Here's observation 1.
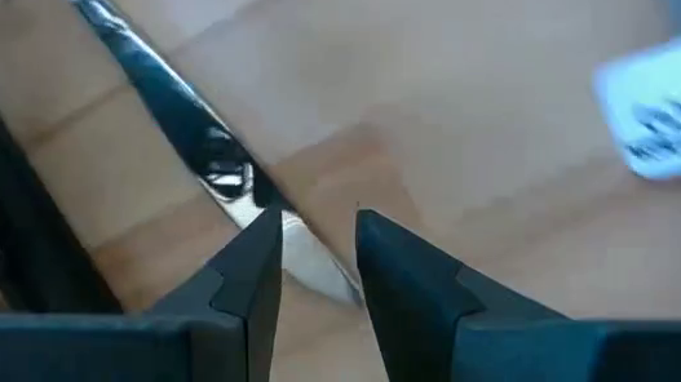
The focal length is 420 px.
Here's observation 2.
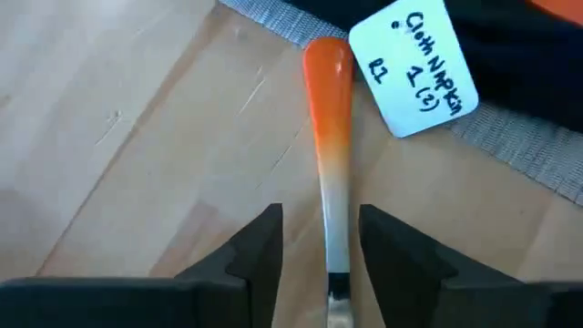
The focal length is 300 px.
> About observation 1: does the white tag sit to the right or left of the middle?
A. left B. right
B. right
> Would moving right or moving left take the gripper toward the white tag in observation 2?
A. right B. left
A. right
